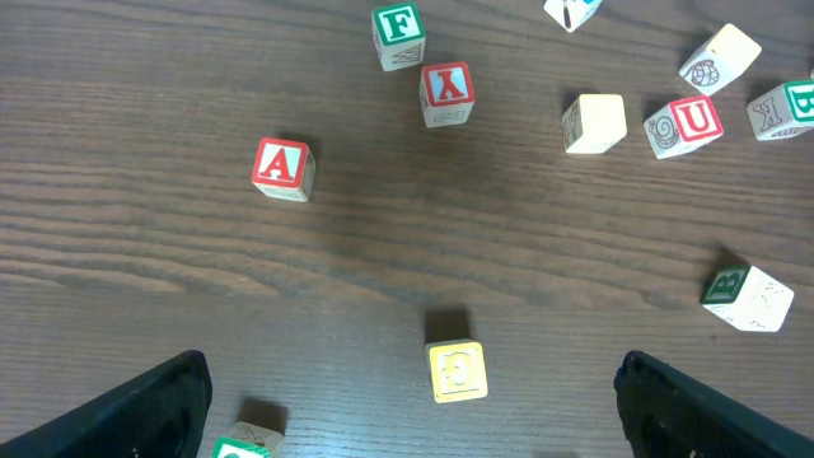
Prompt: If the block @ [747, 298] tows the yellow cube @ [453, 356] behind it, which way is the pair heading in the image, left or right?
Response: Right.

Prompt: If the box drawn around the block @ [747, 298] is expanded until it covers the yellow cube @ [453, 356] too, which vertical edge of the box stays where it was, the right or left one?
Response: Right.

